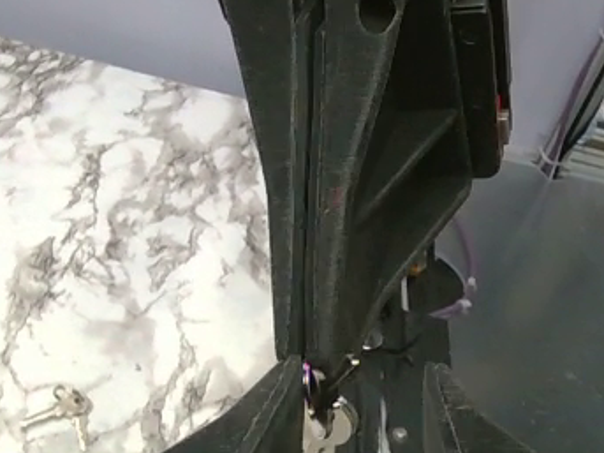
Operator: How far off is point x=120, y=66 from whoever took this picture in millimetres? Roughly is fine.
Robot: 875
Operator: How far away does point x=569, y=189 sit from the point where this was shot in millimetres? Roughly is fine.
Robot: 863
Operator: Please compare point x=555, y=342 and point x=442, y=57 and say which is nearer to the camera.
Robot: point x=442, y=57
Operator: Judging by depth only, is point x=590, y=282 nearer to the viewer than point x=338, y=161? Answer yes or no.
Robot: No.
Operator: How far away does point x=335, y=140 sit from the point where this was shot in millimetres? Roughly is fine.
Robot: 150
Operator: Distance, point x=590, y=282 to point x=555, y=342 in millimetres? Roughly is fine.
Robot: 121
